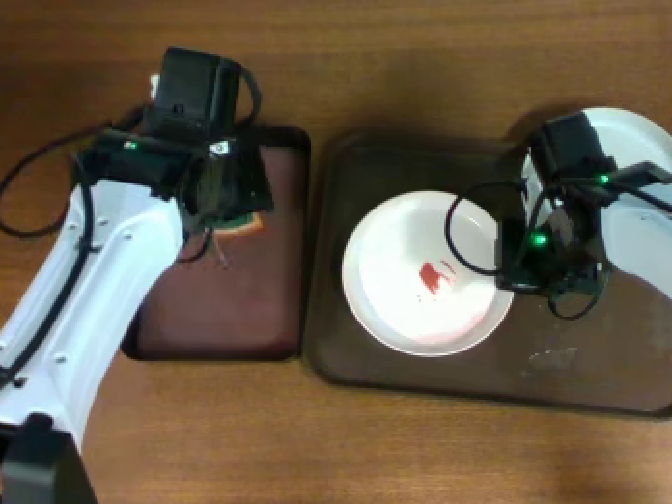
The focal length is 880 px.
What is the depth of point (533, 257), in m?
0.825
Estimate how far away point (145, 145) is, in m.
0.584
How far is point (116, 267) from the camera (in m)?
0.511
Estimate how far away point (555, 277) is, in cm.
82.3
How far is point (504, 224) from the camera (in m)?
0.843
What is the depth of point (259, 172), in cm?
75.9
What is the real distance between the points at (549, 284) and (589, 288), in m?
0.043
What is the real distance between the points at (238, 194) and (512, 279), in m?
0.266
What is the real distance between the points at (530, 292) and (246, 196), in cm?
29.0
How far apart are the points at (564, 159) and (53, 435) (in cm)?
47.2
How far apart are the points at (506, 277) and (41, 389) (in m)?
0.475
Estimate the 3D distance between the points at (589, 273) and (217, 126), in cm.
39.6
